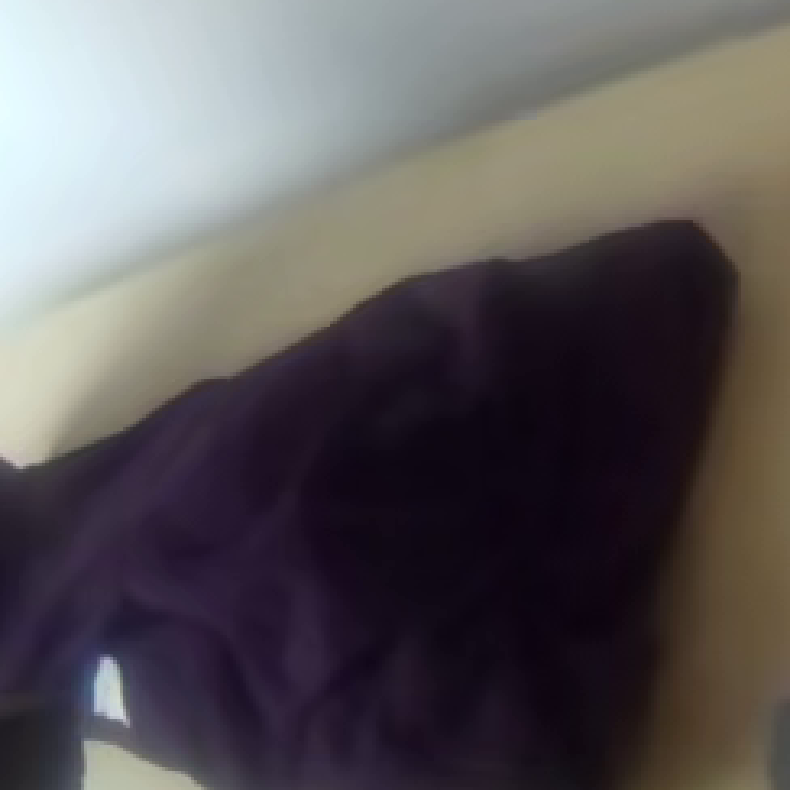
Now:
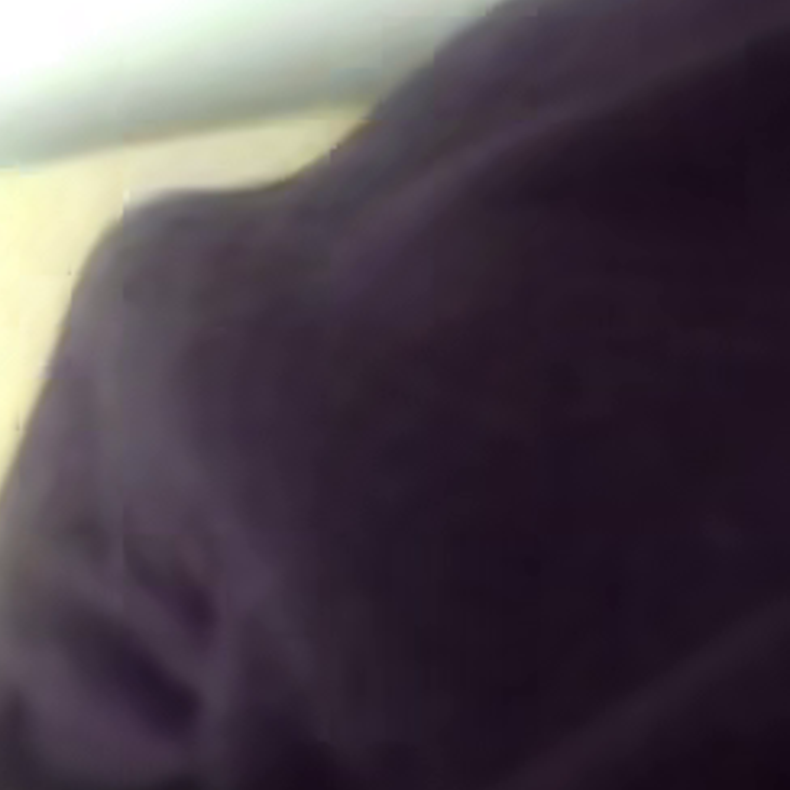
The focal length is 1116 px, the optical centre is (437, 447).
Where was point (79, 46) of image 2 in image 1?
[147, 214]
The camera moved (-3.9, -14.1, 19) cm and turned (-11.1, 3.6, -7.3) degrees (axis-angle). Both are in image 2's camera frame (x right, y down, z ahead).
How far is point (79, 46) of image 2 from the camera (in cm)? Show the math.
In image 1: (147, 214)
Lens distortion: too large to triangulate
Depth: about 56.0 cm
